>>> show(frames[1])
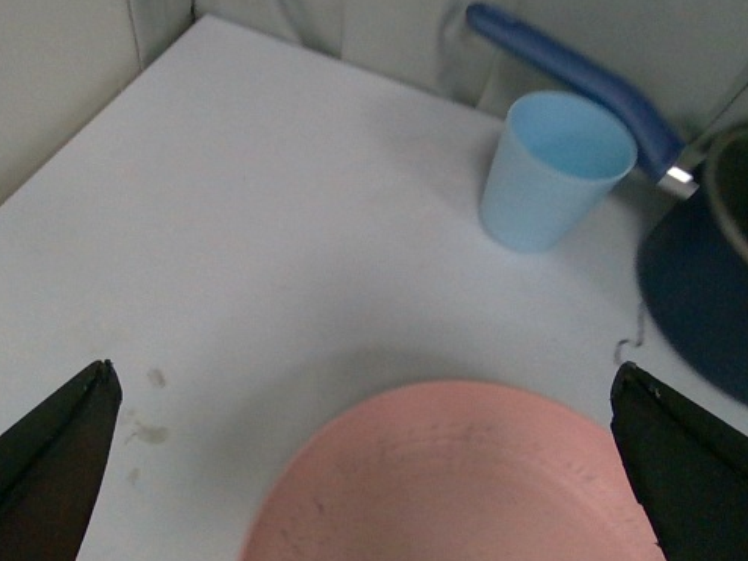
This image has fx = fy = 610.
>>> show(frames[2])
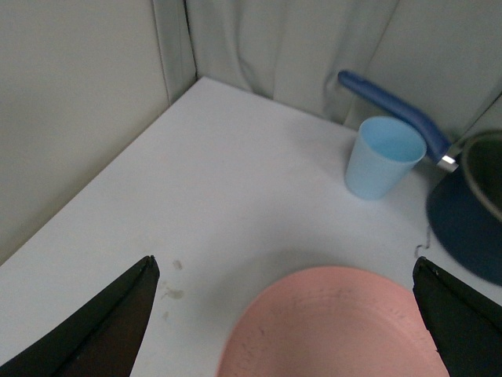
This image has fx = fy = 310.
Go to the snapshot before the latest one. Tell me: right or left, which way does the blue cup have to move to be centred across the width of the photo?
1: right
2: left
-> 2
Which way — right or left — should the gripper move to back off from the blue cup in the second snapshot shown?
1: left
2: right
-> 1
